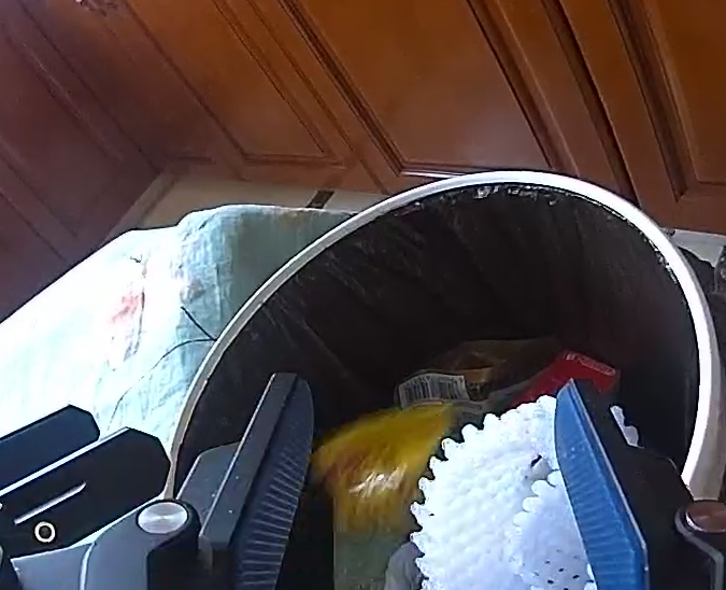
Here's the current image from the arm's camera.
### Can you measure the bag at (383, 467) to pixel (395, 191)? In cm, please.
about 83.9 cm

### Need depth of pixel (702, 385) from the camera. In cm, please.
about 15.4 cm

### Which is more close to camera, the bag at (383, 467) or pixel (115, 495)?
pixel (115, 495)

### I want to know how far pixel (624, 222) is from the camera. In cm, please.
about 20.8 cm

### Find the distance between pixel (395, 191) and the camera. In cm, please.
about 105.9 cm

### For this image, determine the depth of pixel (89, 452). In cm, please.
about 14.7 cm

### How far into the scene is pixel (552, 502), counting from the camera? In cm, please.
about 16.0 cm

